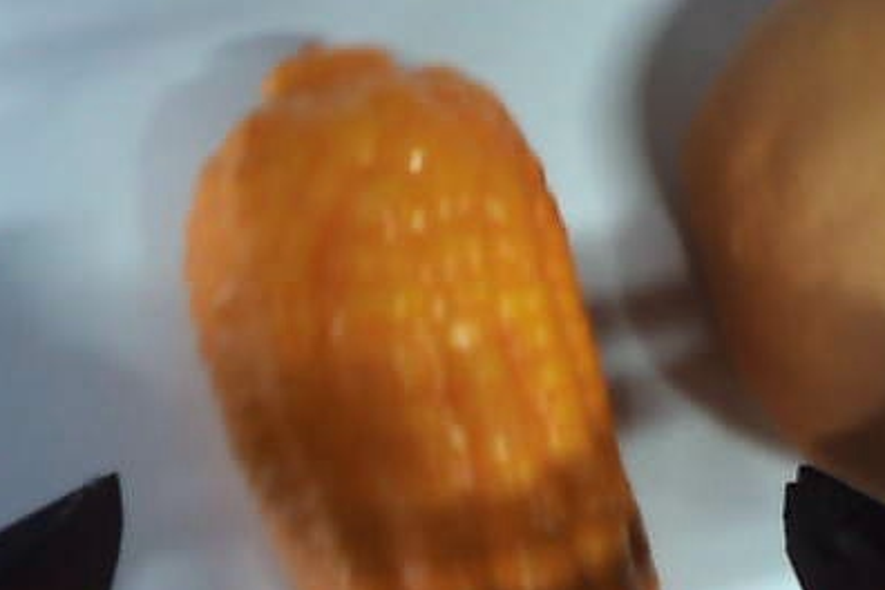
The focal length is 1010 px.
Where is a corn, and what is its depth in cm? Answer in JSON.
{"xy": [387, 309], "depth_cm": 10.9}
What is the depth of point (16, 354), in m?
0.159
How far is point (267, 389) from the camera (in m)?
0.116
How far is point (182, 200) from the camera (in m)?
0.164
